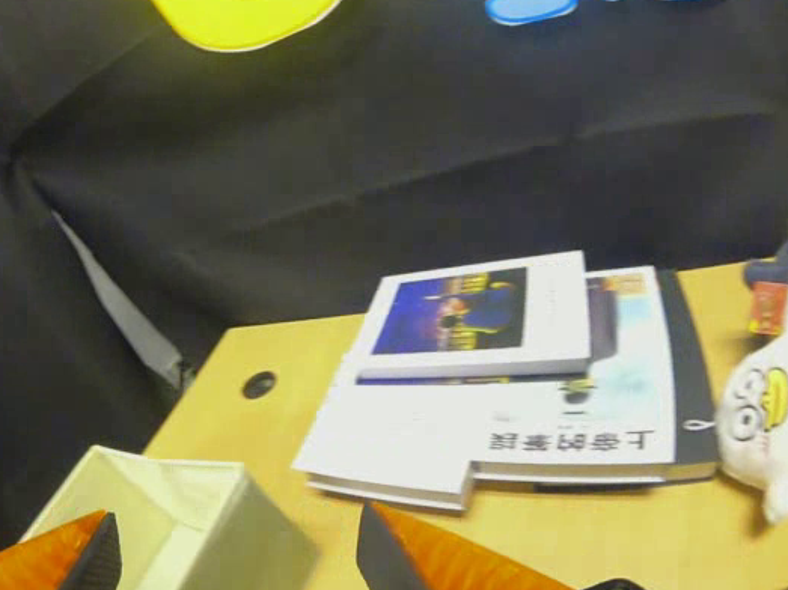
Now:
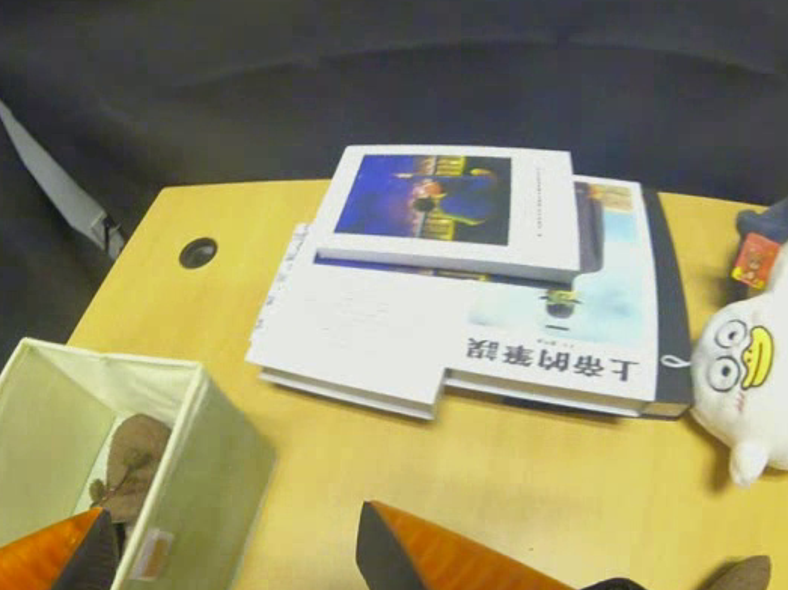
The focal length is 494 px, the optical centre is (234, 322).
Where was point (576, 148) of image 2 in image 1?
[588, 246]
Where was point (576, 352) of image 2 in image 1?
[592, 432]
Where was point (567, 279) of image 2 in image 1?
[583, 368]
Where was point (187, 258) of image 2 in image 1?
[249, 390]
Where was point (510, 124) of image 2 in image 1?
[528, 237]
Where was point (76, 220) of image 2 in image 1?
[153, 362]
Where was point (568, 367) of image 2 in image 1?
[585, 446]
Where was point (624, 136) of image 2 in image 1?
[634, 223]
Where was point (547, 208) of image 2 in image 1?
[560, 306]
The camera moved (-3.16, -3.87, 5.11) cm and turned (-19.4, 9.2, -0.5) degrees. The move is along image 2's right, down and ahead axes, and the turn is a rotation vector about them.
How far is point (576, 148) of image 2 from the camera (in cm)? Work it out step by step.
In image 1: (588, 246)
Lens distortion: too large to triangulate
Depth ≈ 46.7 cm
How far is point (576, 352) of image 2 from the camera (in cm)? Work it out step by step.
In image 1: (592, 432)
Lens distortion: too large to triangulate
Depth ≈ 30.2 cm
